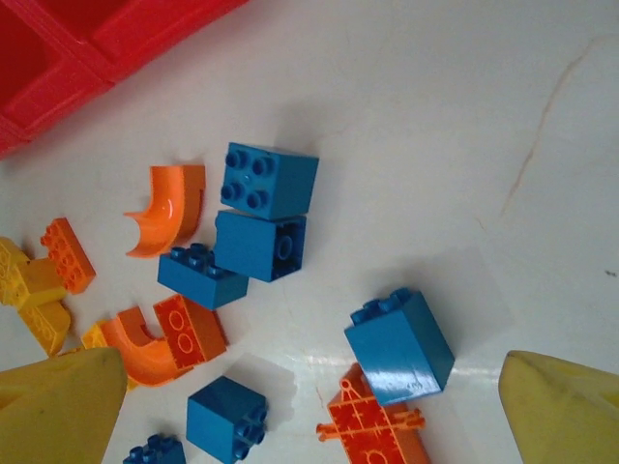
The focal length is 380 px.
how much to nudge the hand left or right for the blue brick
(in cm) Positive means right.
+3.7
How far in front of the tool tip does the blue brick sit along the gripper's pointing direction, ignoring sideways offset? (in cm)
5.6
